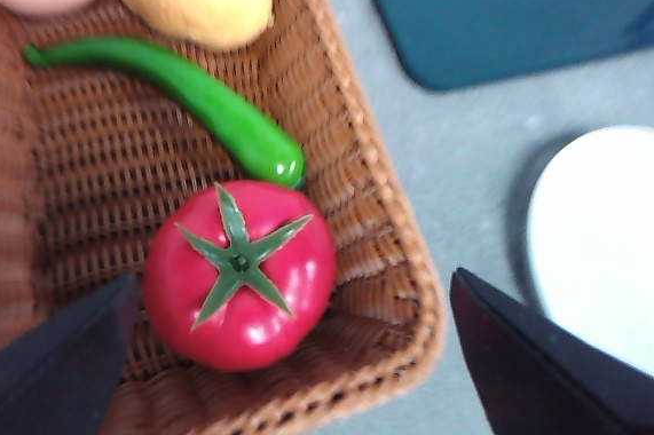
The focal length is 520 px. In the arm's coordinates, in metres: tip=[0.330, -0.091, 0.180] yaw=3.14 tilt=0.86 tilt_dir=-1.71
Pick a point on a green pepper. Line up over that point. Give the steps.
Green pepper: pixel (180, 92)
Going straight down, the gripper lands at: (265, 342)
Offset right in the picture ≈ -0.044 m
Offset up in the picture ≈ 0.128 m
Picture right, in the arm's axes = (cos(yaw), sin(yaw)) = (cos(3.14), sin(3.14)) = (-1.000, 0.002)
Picture up, in the arm's axes = (-sin(yaw), cos(yaw)) = (-0.002, -1.000)
Move = offset right × picture right + offset up × picture up = -0.044 × (-1.000, 0.002) + 0.128 × (-0.002, -1.000) = (0.044, -0.128) m
Target = tip + move = (0.330, -0.091) + (0.044, -0.128) = (0.374, -0.219) m
Length of the move = √(0.044² + (-0.128)²) = 0.135 m
Lined up to begin with (within 0.02 m)? 0.135 ≥ 0.02, so no
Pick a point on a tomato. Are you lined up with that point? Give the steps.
Tomato: pixel (242, 276)
Going straight down, the gripper lands at: (265, 342)
Offset right in the picture ≈ -0.010 m
Offset up in the picture ≈ 0.023 m
Picture right, in the arm's axes = (cos(yaw), sin(yaw)) = (cos(3.14), sin(3.14)) = (-1.000, 0.002)
Picture up, in the arm's axes = (-sin(yaw), cos(yaw)) = (-0.002, -1.000)
Move = offset right × picture right + offset up × picture up = -0.010 × (-1.000, 0.002) + 0.023 × (-0.002, -1.000) = (0.010, -0.023) m
Target = tip + move = (0.330, -0.091) + (0.010, -0.023) = (0.340, -0.114) m
Length of the move = √(0.010² + (-0.023)²) = 0.025 m
Lined up (within 0.02 m)? 0.025 ≥ 0.02, so no
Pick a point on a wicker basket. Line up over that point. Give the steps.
Wicker basket: pixel (373, 173)
Going straight down, the gripper lands at: (265, 342)
Offset right in the picture ≈ 0.050 m
Offset up in the picture ≈ 0.078 m
Picture right, in the arm's axes = (cos(yaw), sin(yaw)) = (cos(3.14), sin(3.14)) = (-1.000, 0.002)
Picture up, in the arm's axes = (-sin(yaw), cos(yaw)) = (-0.002, -1.000)
Move = offset right × picture right + offset up × picture up = 0.050 × (-1.000, 0.002) + 0.078 × (-0.002, -1.000) = (-0.050, -0.078) m
Target = tip + move = (0.330, -0.091) + (-0.050, -0.078) = (0.280, -0.169) m
Length of the move = √((-0.050)² + (-0.078)²) = 0.093 m
Lined up to begin with (within 0.02 m)? 0.093 ≥ 0.02, so no
